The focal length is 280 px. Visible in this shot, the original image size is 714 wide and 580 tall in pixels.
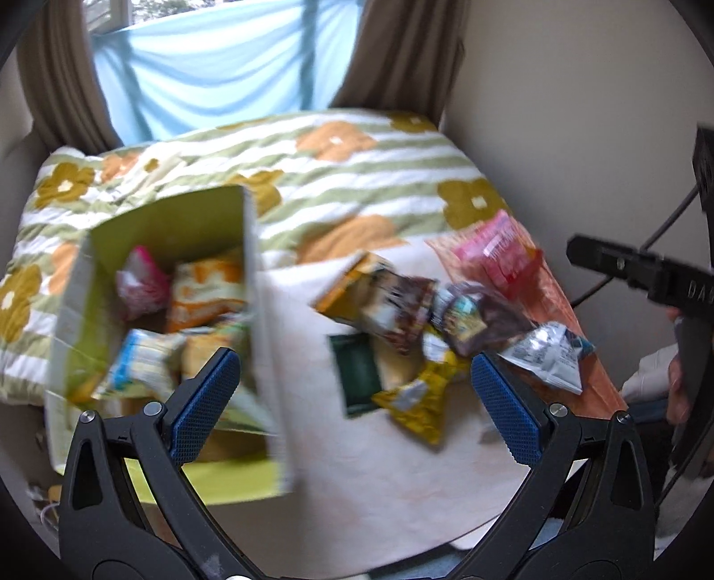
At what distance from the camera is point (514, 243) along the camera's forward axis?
348 millimetres

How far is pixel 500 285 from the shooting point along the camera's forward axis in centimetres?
35.5

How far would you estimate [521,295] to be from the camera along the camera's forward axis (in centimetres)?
35.8

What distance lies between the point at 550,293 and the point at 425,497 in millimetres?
330

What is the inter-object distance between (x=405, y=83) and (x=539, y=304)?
1.259m

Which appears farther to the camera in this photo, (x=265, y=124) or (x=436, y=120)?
(x=436, y=120)

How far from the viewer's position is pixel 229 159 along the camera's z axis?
83.0cm

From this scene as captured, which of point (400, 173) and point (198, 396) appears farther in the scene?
point (400, 173)

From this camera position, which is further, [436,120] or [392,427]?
[436,120]

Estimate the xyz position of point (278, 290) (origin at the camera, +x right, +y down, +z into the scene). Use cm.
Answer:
(-10.2, 2.0, 34.8)

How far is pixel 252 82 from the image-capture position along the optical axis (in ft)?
3.139

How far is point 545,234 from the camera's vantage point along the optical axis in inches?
31.09

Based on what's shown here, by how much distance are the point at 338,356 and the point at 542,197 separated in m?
0.898

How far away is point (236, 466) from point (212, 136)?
1.097 m

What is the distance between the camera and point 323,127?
957 millimetres

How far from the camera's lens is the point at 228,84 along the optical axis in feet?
2.980

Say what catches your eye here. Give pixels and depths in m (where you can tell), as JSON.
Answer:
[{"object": "brown bag", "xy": [392, 303], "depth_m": 0.278}, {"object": "green-lined cardboard box", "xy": [78, 312]}, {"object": "pale cloth", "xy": [357, 468], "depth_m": 0.224}, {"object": "yellow bag", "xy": [419, 401], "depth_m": 0.246}, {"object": "dark green flat pack", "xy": [357, 374], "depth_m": 0.287}, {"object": "pink bag", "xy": [495, 254], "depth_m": 0.355}]

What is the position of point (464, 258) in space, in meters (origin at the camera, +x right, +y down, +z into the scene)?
(0.160, -0.023, 0.384)
